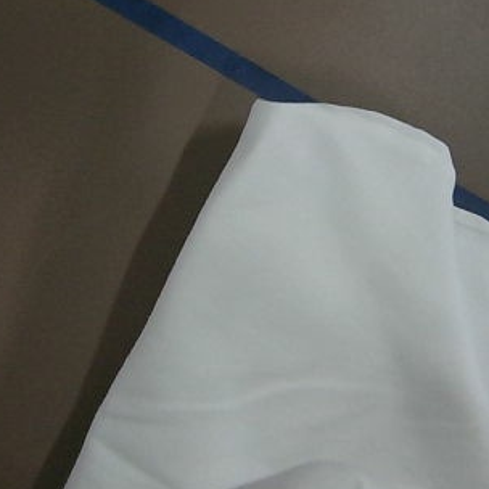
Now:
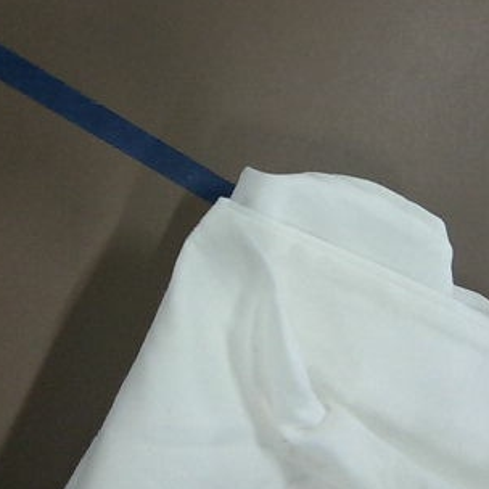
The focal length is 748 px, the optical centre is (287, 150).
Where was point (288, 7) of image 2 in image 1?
out of view
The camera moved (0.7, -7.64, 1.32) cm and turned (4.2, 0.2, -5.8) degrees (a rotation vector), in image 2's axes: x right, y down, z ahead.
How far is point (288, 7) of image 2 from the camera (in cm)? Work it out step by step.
Same point in image 1: out of view, so can't triangulate
Depth by eye ≈ 29.1 cm
